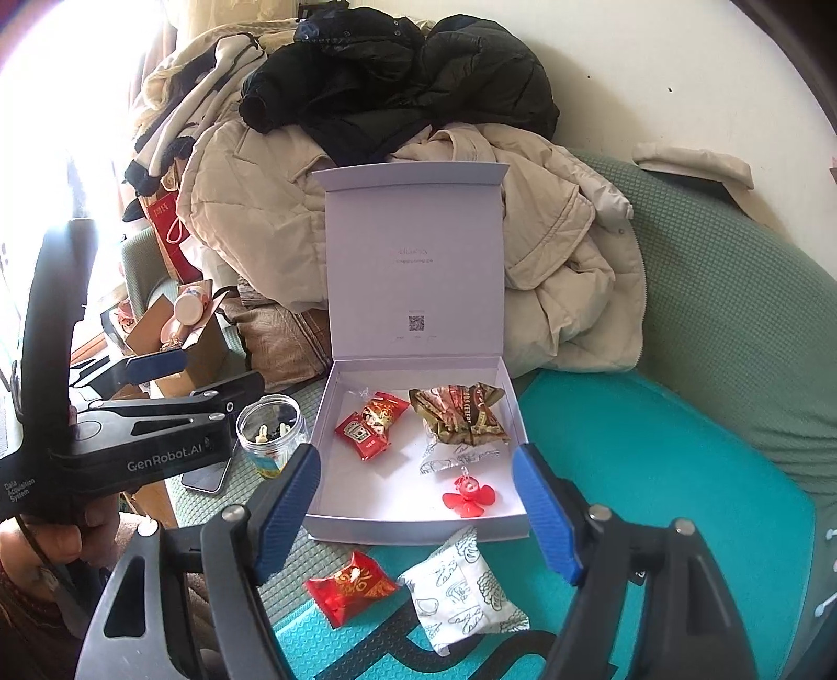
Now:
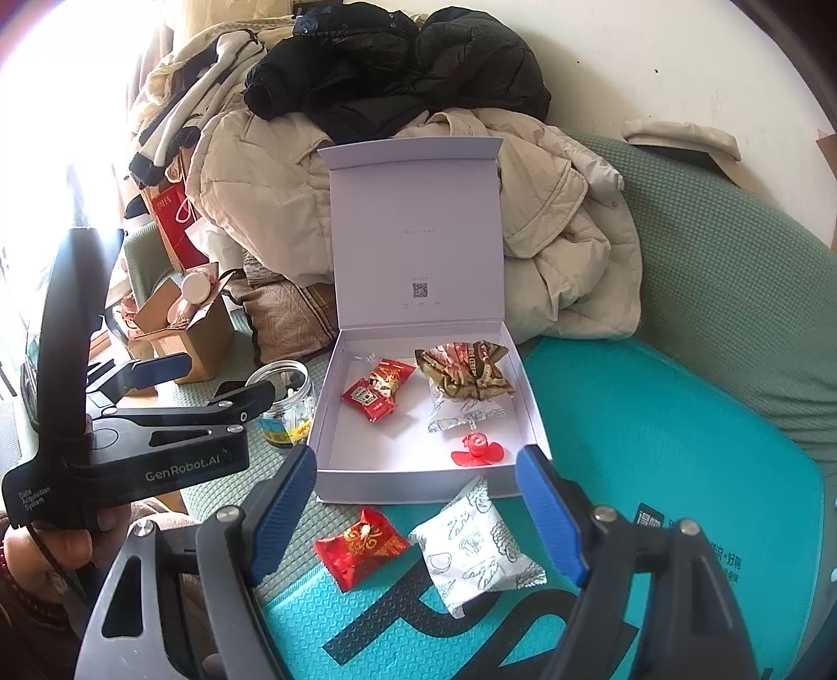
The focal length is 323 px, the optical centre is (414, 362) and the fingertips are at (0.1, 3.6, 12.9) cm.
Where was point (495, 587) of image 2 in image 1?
[479, 631]
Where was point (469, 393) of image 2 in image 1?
[463, 438]
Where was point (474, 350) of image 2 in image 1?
[470, 396]
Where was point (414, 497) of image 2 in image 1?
[404, 540]
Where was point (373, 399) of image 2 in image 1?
[365, 436]
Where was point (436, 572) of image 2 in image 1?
[423, 614]
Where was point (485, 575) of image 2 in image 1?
[470, 621]
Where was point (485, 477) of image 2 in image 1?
[475, 527]
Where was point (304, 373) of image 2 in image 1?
[295, 409]
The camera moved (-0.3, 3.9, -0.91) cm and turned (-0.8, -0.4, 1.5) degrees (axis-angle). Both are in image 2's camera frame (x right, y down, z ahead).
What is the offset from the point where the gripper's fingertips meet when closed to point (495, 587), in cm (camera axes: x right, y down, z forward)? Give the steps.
In image 1: (479, 631)
Lens distortion: too large to triangulate
Depth ≈ 19.9 cm
Right of the camera ≈ 6.2 cm
Down from the camera ≈ 17.4 cm
From the fingertips = (right, down, depth) − fingertips = (6.2, 17.4, 19.9) − (0.1, 3.6, 12.9) = (6.1, 13.8, 7.0) cm
Would closing now pinch that exact spot? no
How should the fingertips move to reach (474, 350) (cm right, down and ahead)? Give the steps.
In image 1: (470, 396)
Lens distortion: small
With the camera's turn undone = (470, 396) rotated by (0.8, 0.4, -1.5) degrees = (473, 390)
Disparity in y = 390 − 350 = 40 px
Pixels from centre = 390 − 362 = 28 px
Depth = (focal length × move down − pixels from centre × move ahead) ÷ disparity = (323 × 3.9 − 28 × (-0.91)) ÷ 40 = (1259.7 − (-25.48)) ÷ 40 = 1285.18 ÷ 40 = 32.1 cm
Right of the camera = (x − centre x) × depth ÷ focal length = (474 − 414) × 32.1 ÷ 323 = 6.0 cm
Down from the camera = (y − centre y) × depth ÷ focal length = (350 − 362) × 32.1 ÷ 323 = -1.2 cm
From the fingertips = (right, down, depth) − fingertips = (6.0, -1.2, 32.1) − (0.1, 3.6, 12.9) = (5.9, -4.8, 19.2) cm
Would closing now pinch that exact spot? no
